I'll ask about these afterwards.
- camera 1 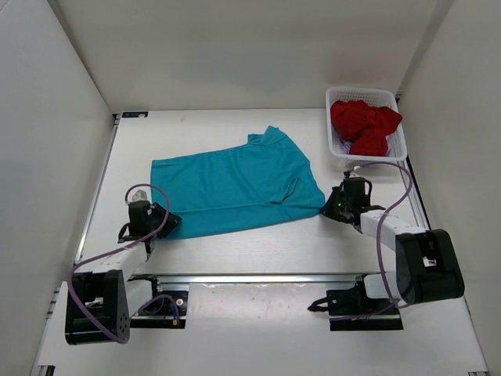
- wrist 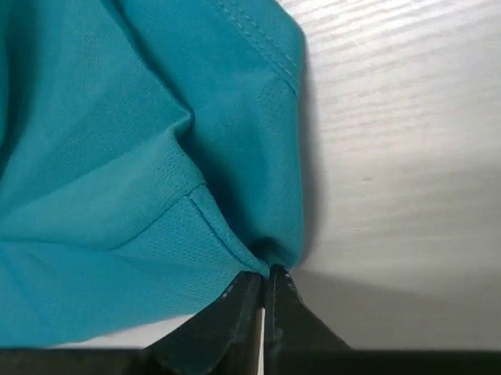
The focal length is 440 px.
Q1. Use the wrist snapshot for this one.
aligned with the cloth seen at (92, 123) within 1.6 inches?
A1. No

